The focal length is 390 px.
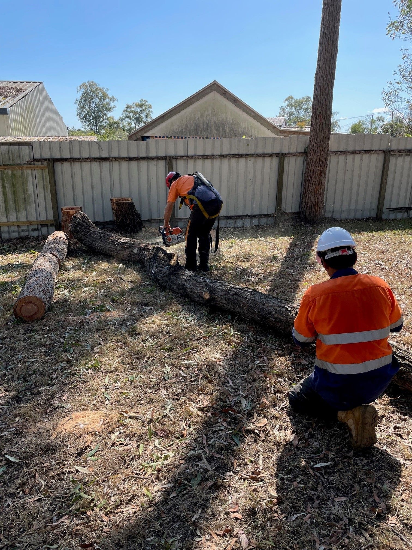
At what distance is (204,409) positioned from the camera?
10.5ft

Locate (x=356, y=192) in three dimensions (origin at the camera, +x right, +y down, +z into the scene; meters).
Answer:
(3.98, -2.19, 10.22)

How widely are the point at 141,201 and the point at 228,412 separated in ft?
23.2

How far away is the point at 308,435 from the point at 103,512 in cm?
152

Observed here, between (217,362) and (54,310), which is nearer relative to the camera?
(217,362)

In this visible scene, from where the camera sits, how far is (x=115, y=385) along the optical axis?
11.6ft

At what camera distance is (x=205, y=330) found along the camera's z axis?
4.49 metres

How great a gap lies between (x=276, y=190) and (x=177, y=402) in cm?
750

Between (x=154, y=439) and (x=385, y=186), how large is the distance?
9723 millimetres

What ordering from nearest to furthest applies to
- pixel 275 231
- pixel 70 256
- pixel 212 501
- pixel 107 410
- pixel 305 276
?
pixel 212 501
pixel 107 410
pixel 305 276
pixel 70 256
pixel 275 231

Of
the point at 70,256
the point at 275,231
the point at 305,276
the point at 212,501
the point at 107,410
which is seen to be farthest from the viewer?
the point at 275,231

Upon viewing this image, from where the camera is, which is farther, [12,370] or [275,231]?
[275,231]

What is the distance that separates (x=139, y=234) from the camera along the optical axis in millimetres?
8945

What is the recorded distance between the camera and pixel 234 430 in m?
2.96

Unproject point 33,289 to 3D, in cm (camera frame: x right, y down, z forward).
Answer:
(-220, 19, 493)

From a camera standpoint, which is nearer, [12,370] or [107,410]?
[107,410]

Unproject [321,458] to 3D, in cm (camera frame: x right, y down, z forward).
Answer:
(80, 127, 268)

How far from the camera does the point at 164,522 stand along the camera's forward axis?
7.34ft

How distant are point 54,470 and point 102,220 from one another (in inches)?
289

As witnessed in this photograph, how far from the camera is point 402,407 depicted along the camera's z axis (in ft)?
10.3

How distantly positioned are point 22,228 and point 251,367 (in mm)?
7317

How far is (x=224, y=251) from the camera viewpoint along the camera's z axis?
766 centimetres

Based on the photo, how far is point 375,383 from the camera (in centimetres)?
252
